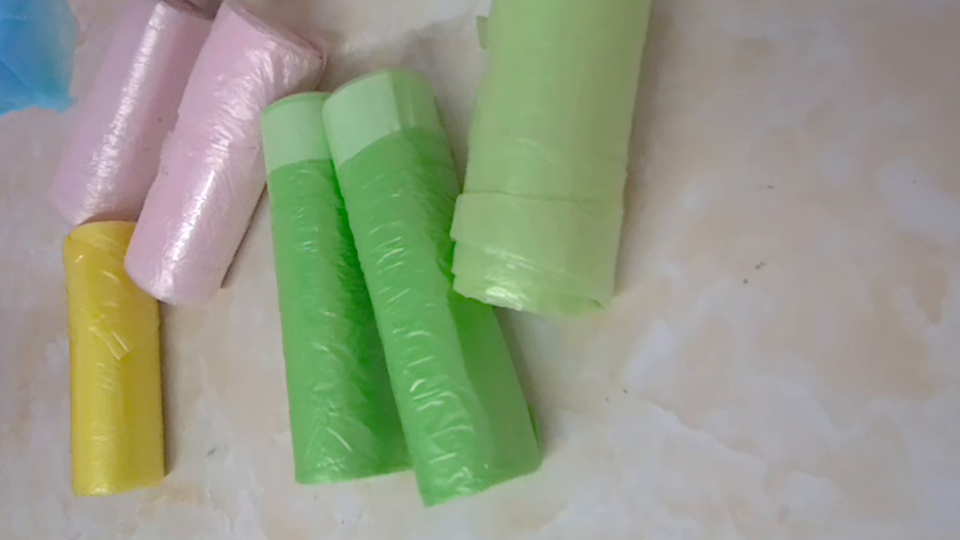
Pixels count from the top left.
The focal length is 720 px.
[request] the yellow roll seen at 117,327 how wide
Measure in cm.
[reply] 4.4
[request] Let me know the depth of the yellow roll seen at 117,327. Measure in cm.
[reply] 37.3
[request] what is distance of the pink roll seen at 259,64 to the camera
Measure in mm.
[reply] 319
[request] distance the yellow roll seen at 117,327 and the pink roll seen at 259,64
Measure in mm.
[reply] 154
